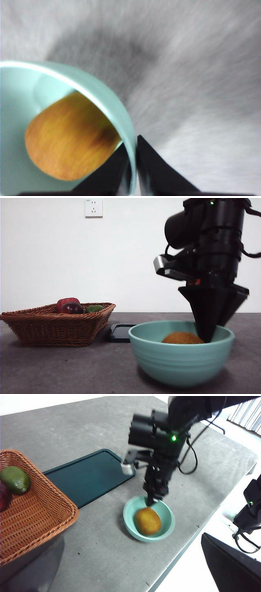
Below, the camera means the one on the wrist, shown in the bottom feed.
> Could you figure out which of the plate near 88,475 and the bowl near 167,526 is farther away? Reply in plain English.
Of the plate near 88,475 and the bowl near 167,526, the one farther from the camera is the plate.
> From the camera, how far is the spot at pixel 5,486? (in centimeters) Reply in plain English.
Seen from the camera, the spot at pixel 5,486 lies at a depth of 41.0 cm.
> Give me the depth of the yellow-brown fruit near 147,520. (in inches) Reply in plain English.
The estimated depth of the yellow-brown fruit near 147,520 from the camera is 17.3 in.
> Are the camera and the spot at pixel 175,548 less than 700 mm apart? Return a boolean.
true
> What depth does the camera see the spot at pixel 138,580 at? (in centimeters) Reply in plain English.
The distance between the lens and the spot at pixel 138,580 is 38.8 cm.
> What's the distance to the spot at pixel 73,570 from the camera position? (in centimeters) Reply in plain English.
The depth of the spot at pixel 73,570 is 37.7 cm.
